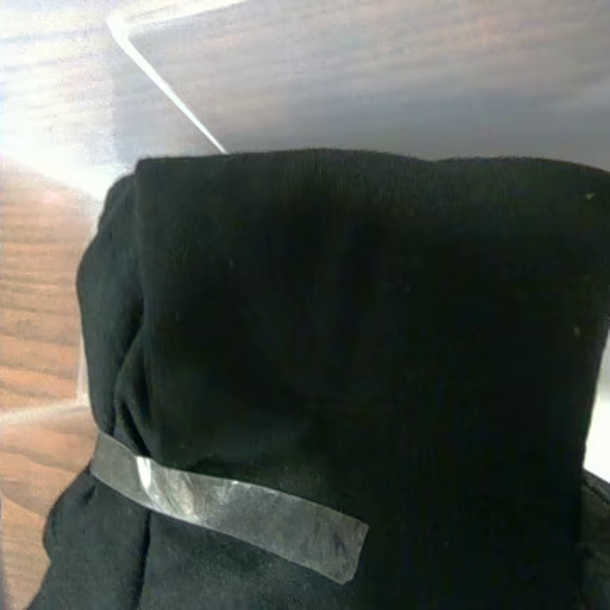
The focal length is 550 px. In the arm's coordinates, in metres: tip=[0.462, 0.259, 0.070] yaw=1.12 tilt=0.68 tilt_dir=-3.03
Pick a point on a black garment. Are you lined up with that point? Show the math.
Black garment: pixel (348, 302)
Spot straight below the gripper: (294, 491)
Offset right in the image ≈ 0.011 m
Offset up in the image ≈ 0.037 m
Image right, in the arm's axes = (cos(yaw), sin(yaw)) = (cos(1.12), sin(1.12)) = (0.436, 0.900)
Image up, in the arm's axes = (-sin(yaw), cos(yaw)) = (-0.900, 0.436)
Move = offset right × image right + offset up × image up = 0.011 × (0.436, 0.900) + 0.037 × (-0.900, 0.436) = (-0.029, 0.026) m
New position = tip + move = (0.462, 0.259) + (-0.029, 0.026) = (0.433, 0.285) m
Distance to move = √((-0.029)² + 0.026²) = 0.039 m
Lined up (within 0.02 m)? 0.039 ≥ 0.02, so no
